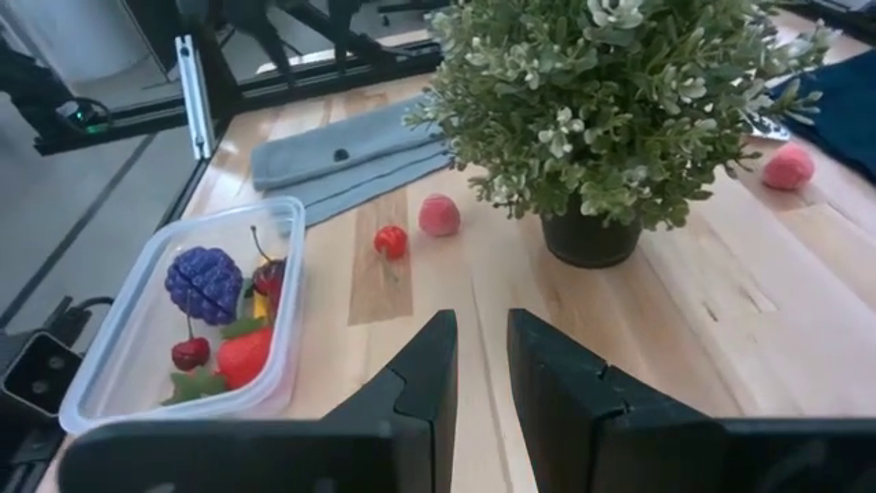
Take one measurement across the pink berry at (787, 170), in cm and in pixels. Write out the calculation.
Physical size ≈ 2.9 cm
Opposite edges: (772, 157), (804, 184)
Size in the image = √((804 - 772)² + (184 - 157)²) = 42 px
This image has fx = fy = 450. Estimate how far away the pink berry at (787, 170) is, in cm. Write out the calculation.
Distance from the camera = focal length · physical size / size in the image = 450 · 2.9 / 42 = 31.1 cm
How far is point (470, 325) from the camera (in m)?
0.290
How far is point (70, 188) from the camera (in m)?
2.466
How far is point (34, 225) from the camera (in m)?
2.235
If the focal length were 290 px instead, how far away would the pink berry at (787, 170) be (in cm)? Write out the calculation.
Distance from the camera = focal length · physical size / size in the image = 290 · 2.9 / 42 = 20.0 cm
